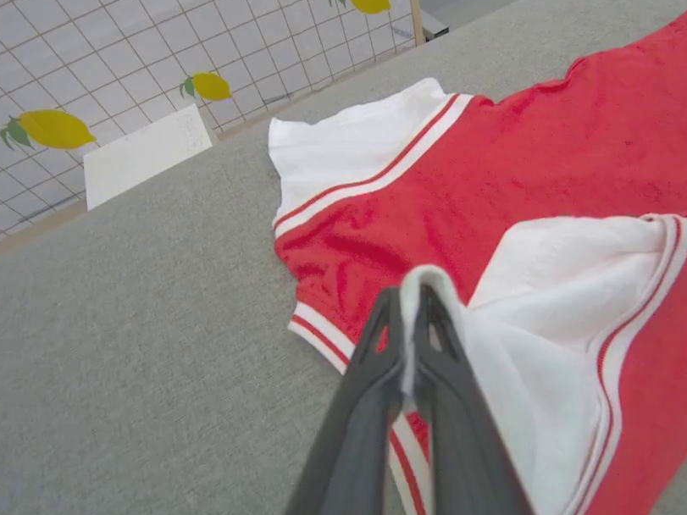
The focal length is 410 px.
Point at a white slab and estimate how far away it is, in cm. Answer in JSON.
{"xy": [168, 141], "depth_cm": 69.6}
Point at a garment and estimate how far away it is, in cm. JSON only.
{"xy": [461, 183], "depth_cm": 24.3}
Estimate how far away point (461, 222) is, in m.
0.23
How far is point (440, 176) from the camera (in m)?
0.25
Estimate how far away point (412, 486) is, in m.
0.17
